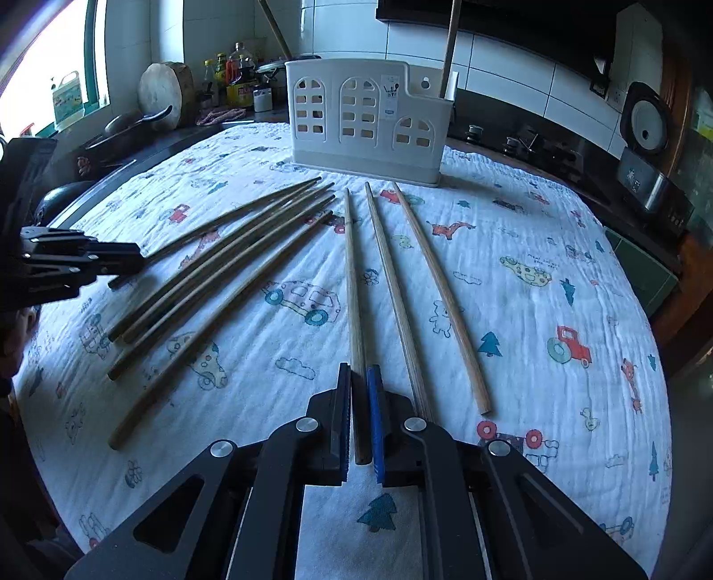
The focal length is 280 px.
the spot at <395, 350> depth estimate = 15 cm
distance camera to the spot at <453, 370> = 14 cm
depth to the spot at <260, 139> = 42 cm
